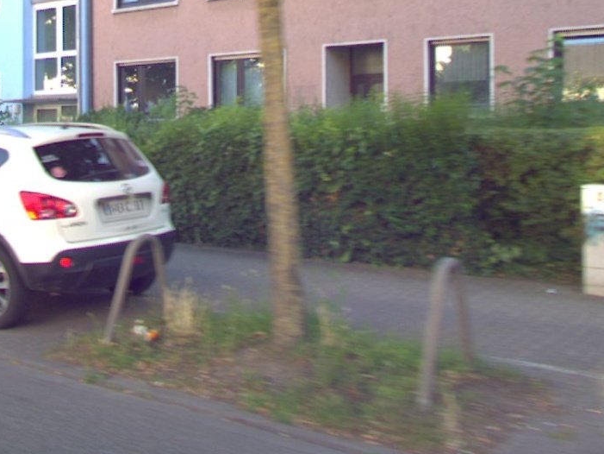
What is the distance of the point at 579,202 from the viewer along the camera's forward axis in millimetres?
8938

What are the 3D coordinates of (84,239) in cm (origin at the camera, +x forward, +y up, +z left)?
(648, -11, 166)

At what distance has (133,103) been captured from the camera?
74.3 ft

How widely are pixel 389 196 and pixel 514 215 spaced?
143cm

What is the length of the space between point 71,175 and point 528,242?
5.20 m

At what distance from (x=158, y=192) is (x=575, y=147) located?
4065 millimetres

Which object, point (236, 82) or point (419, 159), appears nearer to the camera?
point (419, 159)

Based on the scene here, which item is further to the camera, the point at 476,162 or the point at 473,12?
the point at 473,12

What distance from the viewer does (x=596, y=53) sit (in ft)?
52.5

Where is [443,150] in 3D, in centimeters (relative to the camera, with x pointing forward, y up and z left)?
(905, 76, -137)

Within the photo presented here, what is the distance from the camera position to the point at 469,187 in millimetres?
8849

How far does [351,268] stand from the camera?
968 centimetres

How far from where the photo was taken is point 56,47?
74.9 ft

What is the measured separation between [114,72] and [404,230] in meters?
13.5

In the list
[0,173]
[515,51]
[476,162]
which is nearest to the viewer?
[0,173]

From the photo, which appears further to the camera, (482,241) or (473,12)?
(473,12)

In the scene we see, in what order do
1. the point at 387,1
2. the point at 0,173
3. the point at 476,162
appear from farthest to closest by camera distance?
the point at 387,1 → the point at 476,162 → the point at 0,173

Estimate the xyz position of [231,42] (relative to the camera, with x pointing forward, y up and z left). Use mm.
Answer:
(19221, 4013, 1570)

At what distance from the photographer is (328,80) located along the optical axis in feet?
59.8

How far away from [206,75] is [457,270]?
1157 cm

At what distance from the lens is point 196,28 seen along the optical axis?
19624 mm

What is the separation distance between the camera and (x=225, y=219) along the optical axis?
35.2 ft

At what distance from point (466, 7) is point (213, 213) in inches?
326
